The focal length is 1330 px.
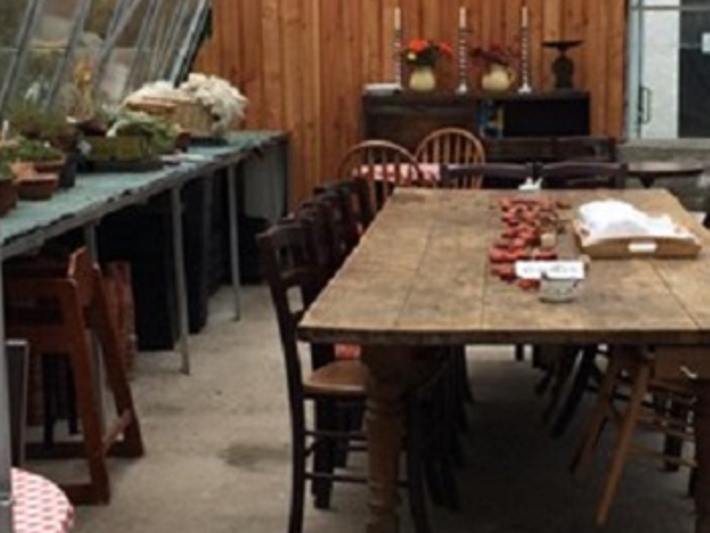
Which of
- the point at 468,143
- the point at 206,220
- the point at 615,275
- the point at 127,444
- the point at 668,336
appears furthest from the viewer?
the point at 468,143

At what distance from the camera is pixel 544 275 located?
3.60 metres

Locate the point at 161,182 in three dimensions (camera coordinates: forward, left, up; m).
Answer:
(5.76, 0.82, 0.36)

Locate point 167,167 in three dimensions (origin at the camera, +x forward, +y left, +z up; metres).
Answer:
(6.30, 0.86, 0.46)

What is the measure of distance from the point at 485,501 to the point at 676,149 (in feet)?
19.0

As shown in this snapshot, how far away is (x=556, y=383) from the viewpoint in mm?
5313

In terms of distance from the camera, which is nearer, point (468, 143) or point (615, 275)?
point (615, 275)

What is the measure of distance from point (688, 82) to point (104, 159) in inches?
196

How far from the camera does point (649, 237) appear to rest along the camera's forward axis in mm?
4427

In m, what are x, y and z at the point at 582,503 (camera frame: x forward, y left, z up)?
(4.24, -0.73, -0.76)

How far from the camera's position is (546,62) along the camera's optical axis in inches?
379

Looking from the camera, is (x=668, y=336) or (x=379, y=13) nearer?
(x=668, y=336)

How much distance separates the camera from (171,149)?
6891 mm

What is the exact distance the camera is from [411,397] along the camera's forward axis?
3.75 meters

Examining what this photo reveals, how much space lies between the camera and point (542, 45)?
9.56 metres

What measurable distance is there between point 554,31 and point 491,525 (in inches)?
242

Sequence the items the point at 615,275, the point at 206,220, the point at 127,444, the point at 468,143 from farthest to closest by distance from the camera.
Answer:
1. the point at 468,143
2. the point at 206,220
3. the point at 127,444
4. the point at 615,275

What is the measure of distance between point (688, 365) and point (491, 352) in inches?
128

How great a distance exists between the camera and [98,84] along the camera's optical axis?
737 centimetres

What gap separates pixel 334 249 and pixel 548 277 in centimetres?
142

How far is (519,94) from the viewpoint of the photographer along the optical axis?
9439 millimetres

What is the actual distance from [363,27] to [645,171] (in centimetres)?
286
